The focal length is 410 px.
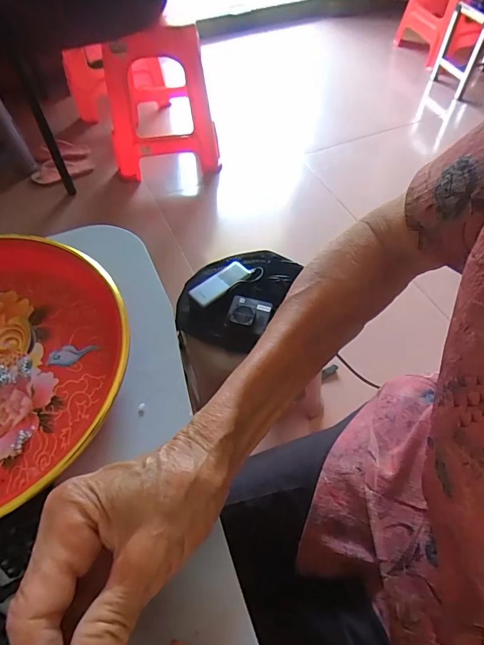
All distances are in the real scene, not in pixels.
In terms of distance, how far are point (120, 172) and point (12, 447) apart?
1.548m

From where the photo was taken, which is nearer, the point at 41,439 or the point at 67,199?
the point at 41,439

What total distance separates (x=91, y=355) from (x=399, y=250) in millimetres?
234

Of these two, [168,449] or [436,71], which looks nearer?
[168,449]

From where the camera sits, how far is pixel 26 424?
26.9 cm

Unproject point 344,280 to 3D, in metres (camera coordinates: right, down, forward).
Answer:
(0.073, -0.030, 0.289)

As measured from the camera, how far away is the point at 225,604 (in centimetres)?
22.4

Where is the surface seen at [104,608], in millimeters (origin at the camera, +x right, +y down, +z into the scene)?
(-57, 119, 168)

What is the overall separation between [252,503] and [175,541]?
229mm

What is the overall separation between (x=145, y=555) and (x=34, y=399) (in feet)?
0.505

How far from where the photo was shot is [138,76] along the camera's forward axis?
190.4 cm

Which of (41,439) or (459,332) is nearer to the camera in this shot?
(459,332)

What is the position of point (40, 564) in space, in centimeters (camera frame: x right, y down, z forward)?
(-8.5, 10.1, 17.0)

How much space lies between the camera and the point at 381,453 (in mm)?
386

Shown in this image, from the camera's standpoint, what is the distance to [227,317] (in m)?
0.771

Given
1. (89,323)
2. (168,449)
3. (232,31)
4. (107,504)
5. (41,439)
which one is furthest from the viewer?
(232,31)

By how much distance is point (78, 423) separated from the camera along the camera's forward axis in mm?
270

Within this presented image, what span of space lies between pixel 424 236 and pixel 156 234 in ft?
4.896

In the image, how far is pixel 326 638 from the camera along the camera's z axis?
362mm

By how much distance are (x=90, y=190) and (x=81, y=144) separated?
0.514 meters

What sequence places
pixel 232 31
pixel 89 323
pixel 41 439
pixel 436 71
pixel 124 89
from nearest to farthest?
1. pixel 41 439
2. pixel 89 323
3. pixel 124 89
4. pixel 436 71
5. pixel 232 31

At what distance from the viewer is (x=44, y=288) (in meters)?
0.333

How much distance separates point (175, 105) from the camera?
2.004 meters
